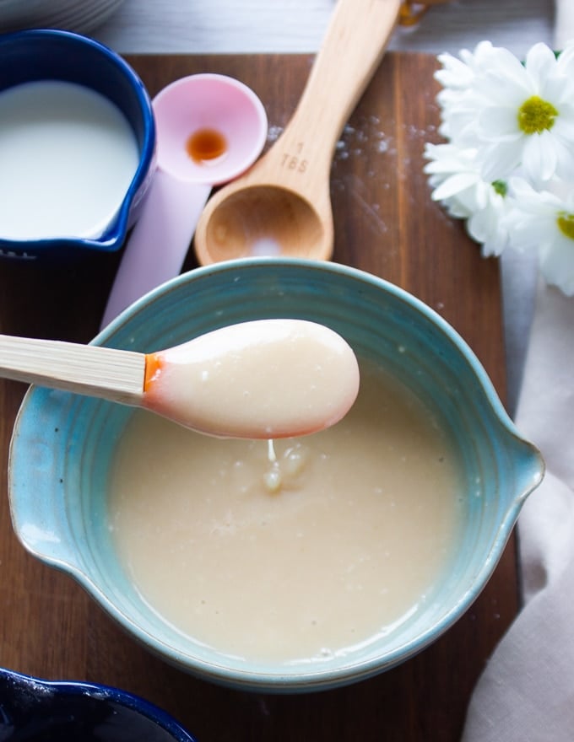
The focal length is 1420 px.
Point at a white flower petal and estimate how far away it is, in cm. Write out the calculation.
Location: (539, 157)
Edge pixels: (538, 182), (542, 131)
Apparent size = √((542 − 538)² + (182 − 131)²) = 51 px
True size ≈ 1.6 cm
Distance from the camera = focal length × true size ÷ apparent size = 1420 × 1.6 ÷ 51 = 44.5 cm
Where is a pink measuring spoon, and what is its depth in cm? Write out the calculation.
Location: (187, 174)
Edge pixels: (104, 326), (233, 78)
Apparent size = √((233 − 104)² + (326 − 78)²) = 280 px
True size ≈ 10.0 cm
Distance from the camera = focal length × true size ÷ apparent size = 1420 × 10.0 ÷ 280 = 50.7 cm
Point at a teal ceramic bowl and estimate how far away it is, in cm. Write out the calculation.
Location: (372, 330)
Edge pixels: (9, 481), (511, 427)
Apparent size = √((511 − 9)² + (481 − 427)²) = 505 px
True size ≈ 16.2 cm
Distance from the camera = focal length × true size ÷ apparent size = 1420 × 16.2 ÷ 505 = 45.6 cm
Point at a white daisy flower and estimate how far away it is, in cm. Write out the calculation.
Location: (468, 194)
Edge pixels: (434, 144), (504, 247)
Apparent size = √((504 − 434)² + (247 − 144)²) = 125 px
True size ≈ 4.3 cm
Distance from the camera = focal length × true size ÷ apparent size = 1420 × 4.3 ÷ 125 = 48.8 cm
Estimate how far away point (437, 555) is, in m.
0.47
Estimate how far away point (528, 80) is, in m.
0.46
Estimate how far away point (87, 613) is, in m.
0.47
